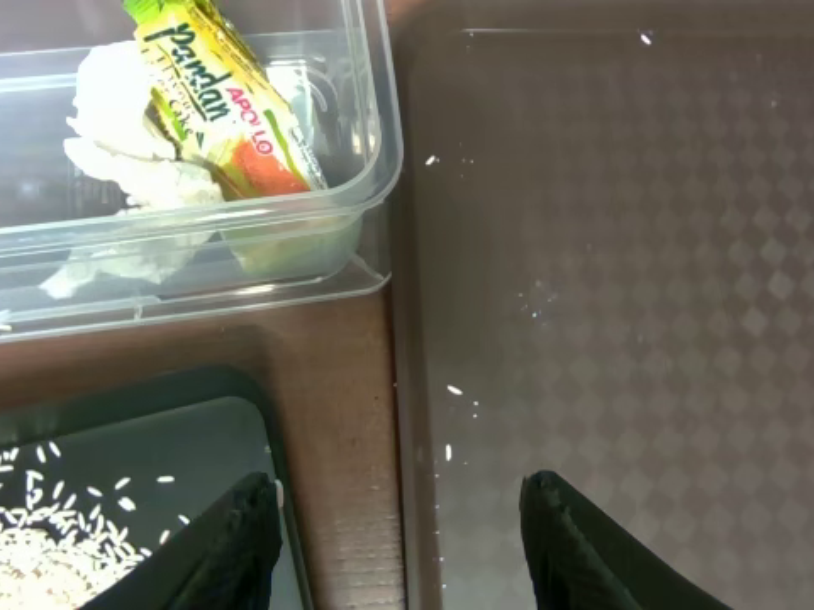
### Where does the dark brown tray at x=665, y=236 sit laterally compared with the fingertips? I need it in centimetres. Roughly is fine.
The lateral offset of the dark brown tray at x=665, y=236 from the gripper fingertips is 14 centimetres to the right.

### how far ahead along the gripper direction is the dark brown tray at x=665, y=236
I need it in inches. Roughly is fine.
Only counting the approach direction, the dark brown tray at x=665, y=236 is forward of the fingertip plane by 8 inches.

